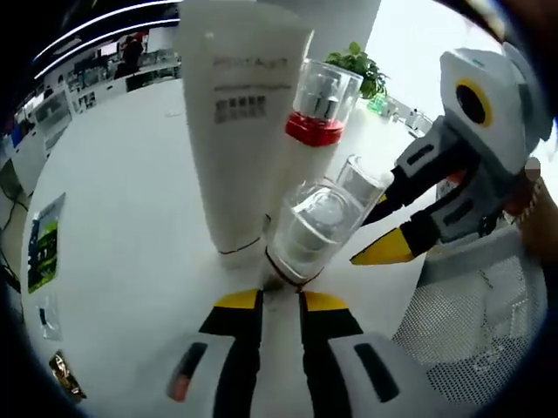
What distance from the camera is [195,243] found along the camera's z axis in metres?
0.170

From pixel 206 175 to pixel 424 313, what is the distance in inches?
10.58

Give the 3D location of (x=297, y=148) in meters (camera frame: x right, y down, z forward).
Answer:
(0.009, -0.035, 0.103)

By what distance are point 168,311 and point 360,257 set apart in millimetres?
165

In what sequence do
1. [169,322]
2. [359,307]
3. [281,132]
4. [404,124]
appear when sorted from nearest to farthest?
1. [281,132]
2. [169,322]
3. [359,307]
4. [404,124]

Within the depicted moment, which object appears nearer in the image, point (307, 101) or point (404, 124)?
point (307, 101)

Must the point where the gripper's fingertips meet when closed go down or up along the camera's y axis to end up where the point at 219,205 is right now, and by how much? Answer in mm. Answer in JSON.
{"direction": "up", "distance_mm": 52}

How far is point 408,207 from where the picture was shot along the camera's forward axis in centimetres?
29.8

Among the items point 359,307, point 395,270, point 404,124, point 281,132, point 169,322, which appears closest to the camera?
point 281,132

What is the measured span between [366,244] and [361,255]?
108 mm

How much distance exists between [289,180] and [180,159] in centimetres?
21.7

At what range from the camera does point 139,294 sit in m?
0.118

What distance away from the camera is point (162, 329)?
106mm

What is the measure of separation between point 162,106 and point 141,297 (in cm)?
51.4

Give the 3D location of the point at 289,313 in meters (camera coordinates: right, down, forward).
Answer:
(0.007, 0.093, 0.146)

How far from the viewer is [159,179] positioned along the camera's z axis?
0.695ft

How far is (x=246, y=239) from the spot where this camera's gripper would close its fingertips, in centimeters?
3.8

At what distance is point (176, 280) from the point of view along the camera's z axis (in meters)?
0.139

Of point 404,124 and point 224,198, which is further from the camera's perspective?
point 404,124

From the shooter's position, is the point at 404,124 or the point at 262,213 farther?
the point at 404,124

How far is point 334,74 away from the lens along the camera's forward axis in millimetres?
81

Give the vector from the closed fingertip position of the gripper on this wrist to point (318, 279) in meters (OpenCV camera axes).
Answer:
(0.039, 0.020, 0.049)

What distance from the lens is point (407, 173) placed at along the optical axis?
0.114m

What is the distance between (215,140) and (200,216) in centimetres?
14.5

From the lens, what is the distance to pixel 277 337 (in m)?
0.129

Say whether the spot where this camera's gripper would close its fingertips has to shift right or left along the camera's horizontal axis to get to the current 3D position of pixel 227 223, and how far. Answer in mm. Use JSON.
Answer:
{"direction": "left", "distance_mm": 31}

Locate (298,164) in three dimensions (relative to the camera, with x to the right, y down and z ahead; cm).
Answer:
(1.0, -2.7, 10.9)
